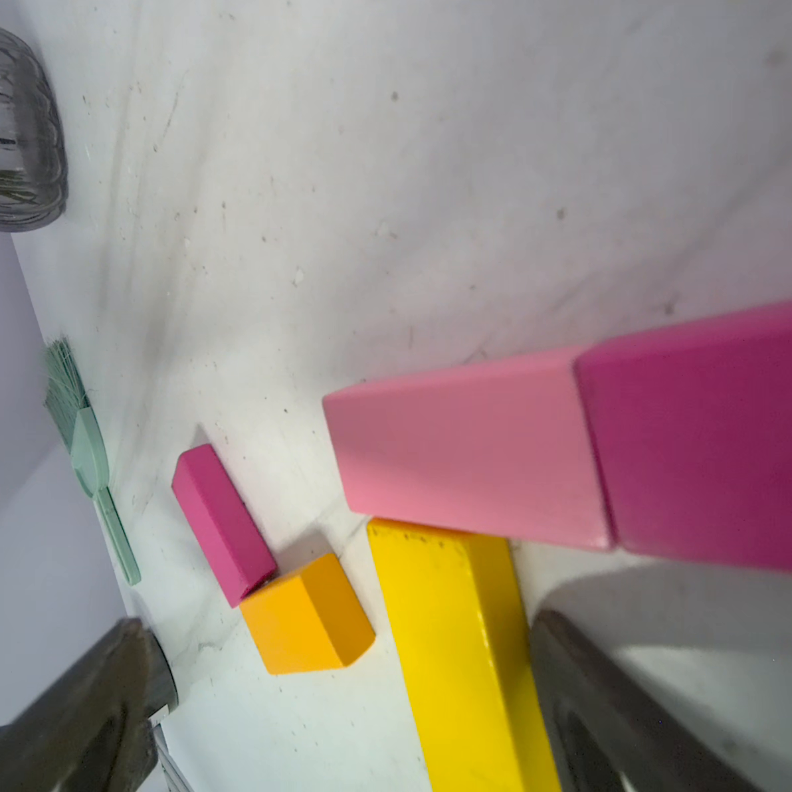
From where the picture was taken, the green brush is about 38.4 cm away.
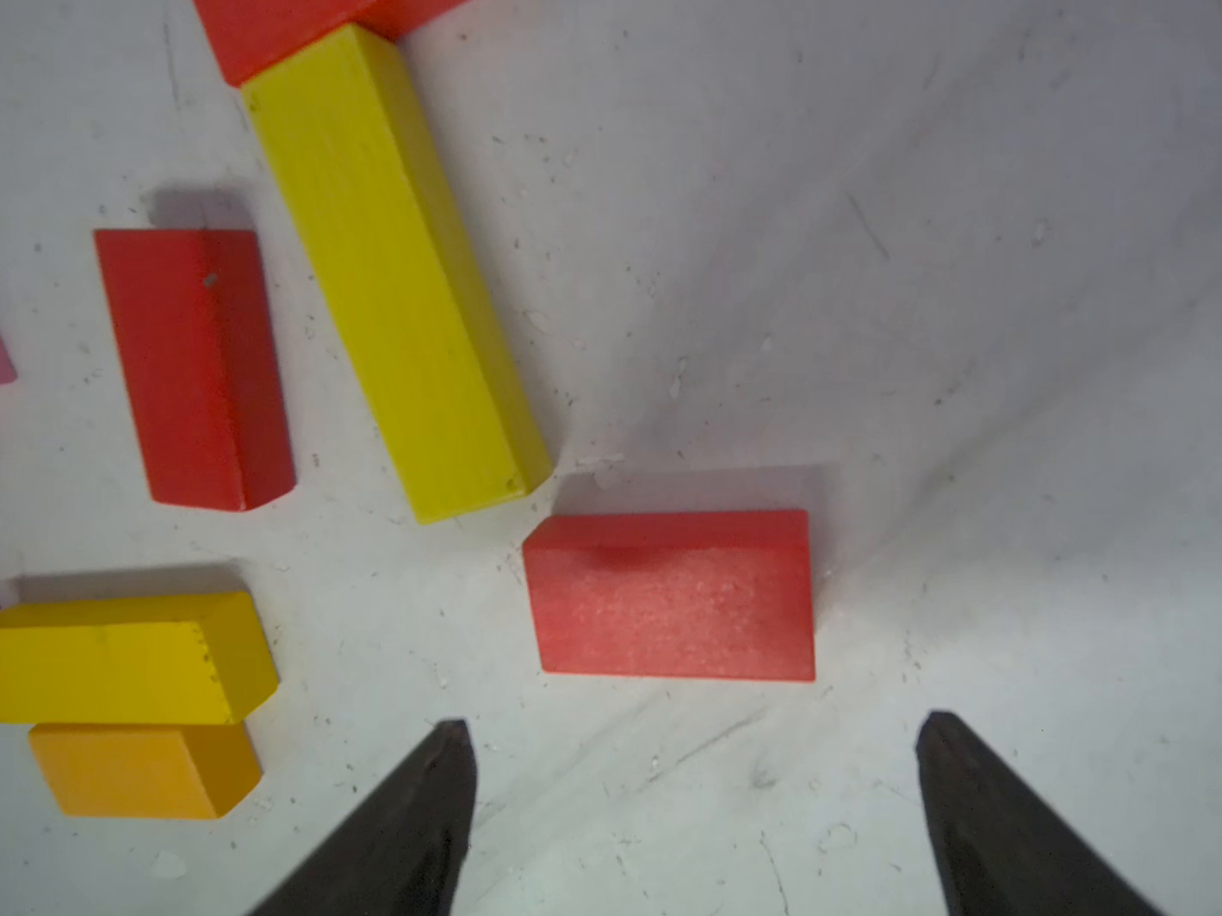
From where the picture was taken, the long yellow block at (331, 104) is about 11.1 cm away.
